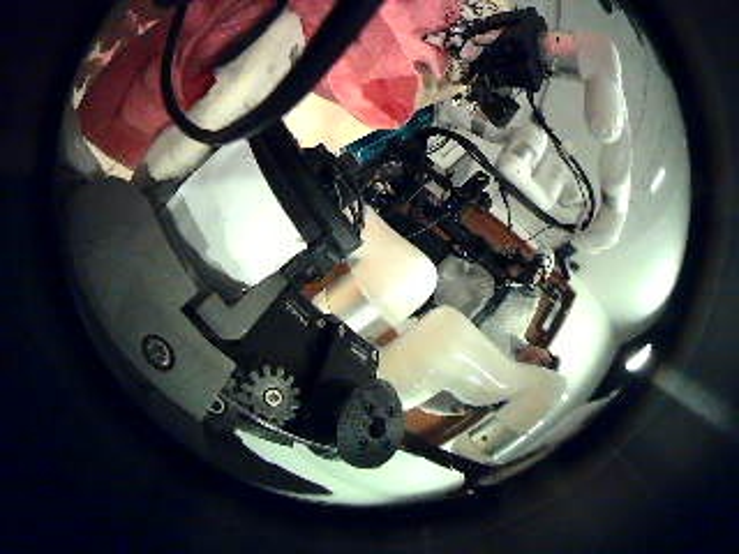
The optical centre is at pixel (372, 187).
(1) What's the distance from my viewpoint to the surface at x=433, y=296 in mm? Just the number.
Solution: 600
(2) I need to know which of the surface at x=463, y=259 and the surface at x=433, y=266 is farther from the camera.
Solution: surface at x=463, y=259
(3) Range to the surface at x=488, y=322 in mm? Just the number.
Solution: 469
